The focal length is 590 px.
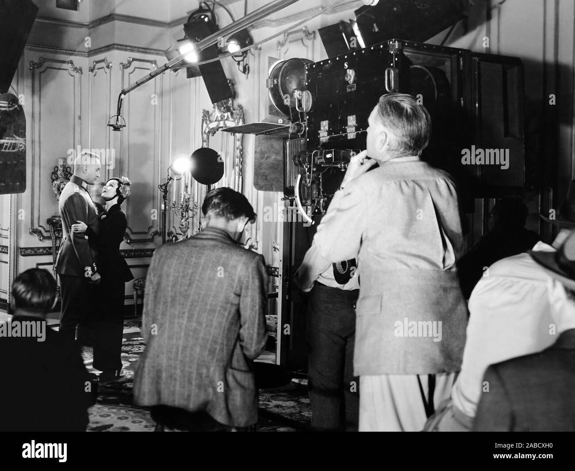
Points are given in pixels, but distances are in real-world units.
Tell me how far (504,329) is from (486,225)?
2296 mm

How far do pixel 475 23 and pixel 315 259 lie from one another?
2.19 meters

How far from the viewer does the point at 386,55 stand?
2662 mm

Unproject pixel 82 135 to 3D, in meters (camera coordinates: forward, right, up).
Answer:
(6.96, -2.43, 1.18)

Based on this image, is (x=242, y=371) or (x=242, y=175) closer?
(x=242, y=371)

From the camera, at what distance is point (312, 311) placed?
2.96 meters

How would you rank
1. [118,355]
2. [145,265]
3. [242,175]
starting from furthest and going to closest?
[145,265] > [242,175] > [118,355]

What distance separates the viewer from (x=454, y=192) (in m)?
2.11

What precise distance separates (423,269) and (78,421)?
5.01 ft

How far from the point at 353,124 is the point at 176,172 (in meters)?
4.58

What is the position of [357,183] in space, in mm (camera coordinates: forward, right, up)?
(2020, 241, 178)

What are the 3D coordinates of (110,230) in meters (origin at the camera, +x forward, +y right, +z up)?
(4.40, -1.32, 0.03)

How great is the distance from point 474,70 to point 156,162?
500cm

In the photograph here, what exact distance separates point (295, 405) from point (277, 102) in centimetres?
199

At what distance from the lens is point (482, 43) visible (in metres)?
3.80

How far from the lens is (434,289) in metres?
2.01

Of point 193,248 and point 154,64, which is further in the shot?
point 154,64

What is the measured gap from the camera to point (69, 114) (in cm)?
690

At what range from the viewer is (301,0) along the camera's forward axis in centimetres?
538

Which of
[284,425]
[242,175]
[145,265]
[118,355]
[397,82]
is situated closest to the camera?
[397,82]

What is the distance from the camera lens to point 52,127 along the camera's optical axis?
22.4ft

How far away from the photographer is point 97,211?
477cm
